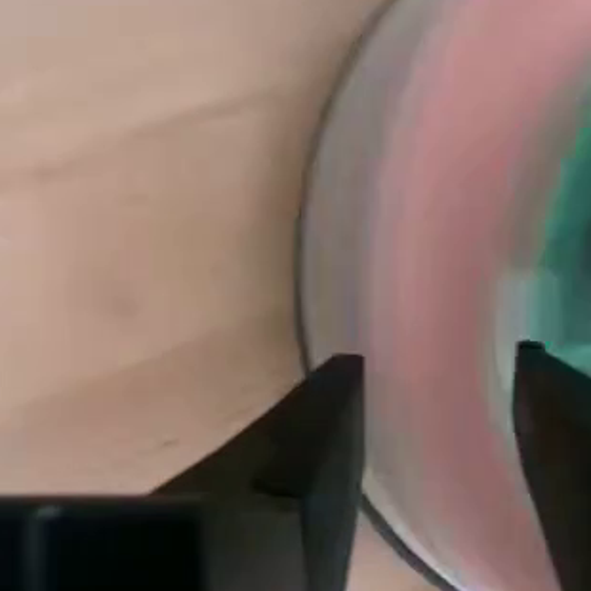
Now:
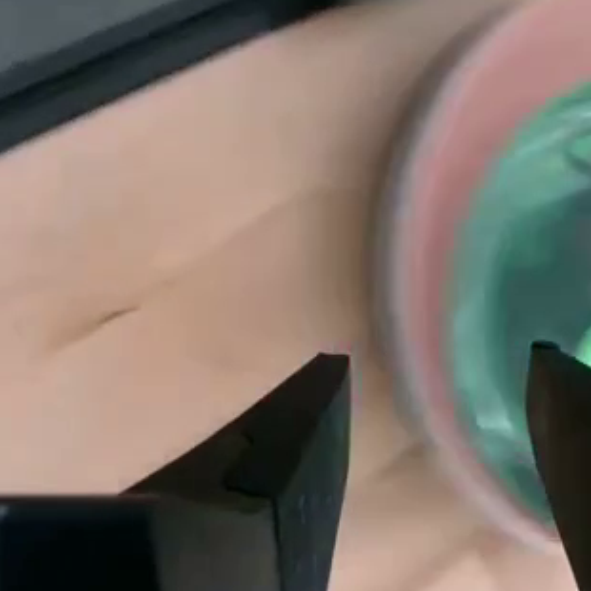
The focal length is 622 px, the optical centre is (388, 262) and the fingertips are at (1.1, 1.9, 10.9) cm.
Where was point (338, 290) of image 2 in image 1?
[279, 215]
